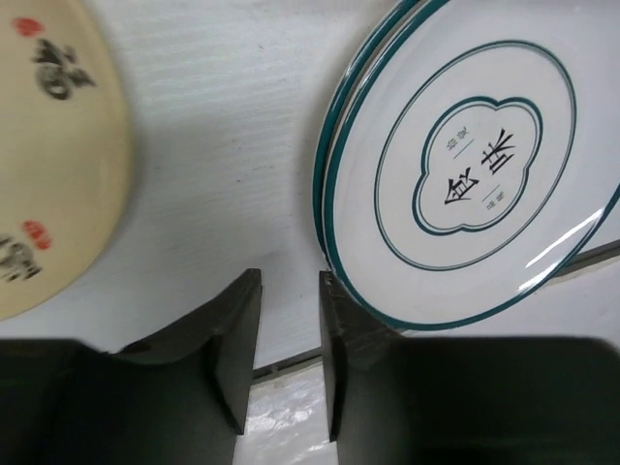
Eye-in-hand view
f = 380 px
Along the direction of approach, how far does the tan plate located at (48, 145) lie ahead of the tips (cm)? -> 2.8
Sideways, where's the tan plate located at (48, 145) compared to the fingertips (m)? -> 0.086 left
